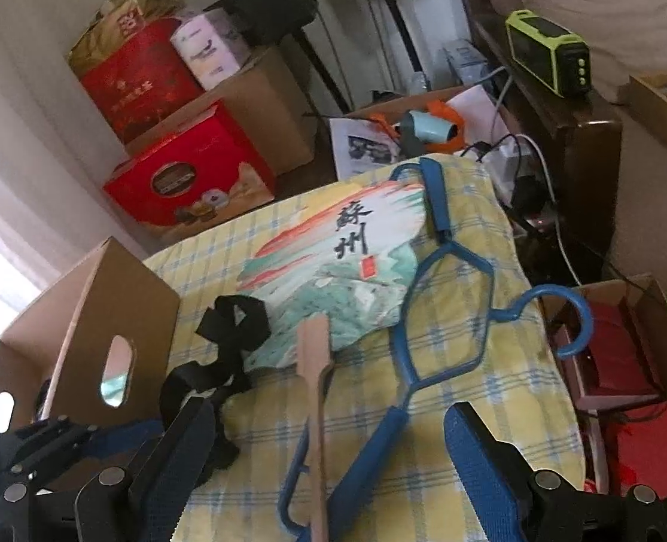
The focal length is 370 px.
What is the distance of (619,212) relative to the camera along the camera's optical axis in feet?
1.385

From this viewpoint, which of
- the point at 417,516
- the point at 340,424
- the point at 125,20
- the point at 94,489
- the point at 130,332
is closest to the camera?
the point at 94,489

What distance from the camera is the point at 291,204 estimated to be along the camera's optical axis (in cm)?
41.5

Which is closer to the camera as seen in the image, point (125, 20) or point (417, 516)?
point (417, 516)

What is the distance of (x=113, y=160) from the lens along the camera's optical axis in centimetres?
72.6

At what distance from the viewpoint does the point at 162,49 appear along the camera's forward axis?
1.989 ft

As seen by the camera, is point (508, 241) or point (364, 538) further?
point (508, 241)

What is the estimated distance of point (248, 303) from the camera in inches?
12.10

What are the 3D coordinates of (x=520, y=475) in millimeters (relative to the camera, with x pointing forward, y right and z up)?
(69, 45, -47)

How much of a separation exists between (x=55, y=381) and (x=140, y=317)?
0.120 m

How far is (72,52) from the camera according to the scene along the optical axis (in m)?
0.571

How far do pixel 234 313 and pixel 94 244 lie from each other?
0.498 meters

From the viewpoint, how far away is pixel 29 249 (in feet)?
1.504

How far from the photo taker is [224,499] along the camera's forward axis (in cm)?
22.2

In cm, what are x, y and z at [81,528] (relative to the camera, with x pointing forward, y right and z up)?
(4.6, -5.0, -4.9)

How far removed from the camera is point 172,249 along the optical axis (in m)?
0.472

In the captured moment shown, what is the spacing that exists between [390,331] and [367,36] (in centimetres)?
97.0

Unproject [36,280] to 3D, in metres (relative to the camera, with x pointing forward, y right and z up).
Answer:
(0.472, -0.499, -0.003)

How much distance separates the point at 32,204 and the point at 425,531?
0.710 metres

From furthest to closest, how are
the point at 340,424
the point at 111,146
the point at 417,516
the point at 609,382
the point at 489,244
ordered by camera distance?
the point at 111,146
the point at 609,382
the point at 489,244
the point at 340,424
the point at 417,516

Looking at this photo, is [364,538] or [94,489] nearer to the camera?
[94,489]

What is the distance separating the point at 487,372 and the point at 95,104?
35.30 inches

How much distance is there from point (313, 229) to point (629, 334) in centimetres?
45.2
